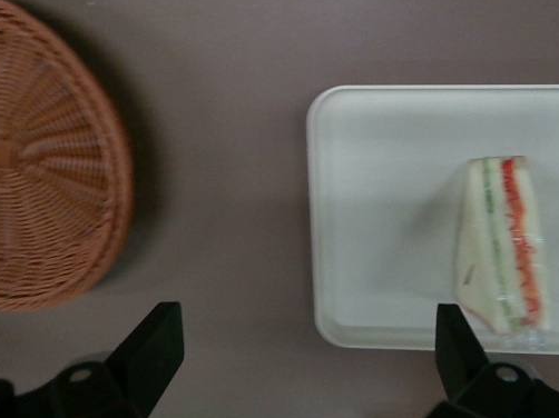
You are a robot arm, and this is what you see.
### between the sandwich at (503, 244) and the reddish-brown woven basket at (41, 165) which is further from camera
The reddish-brown woven basket.

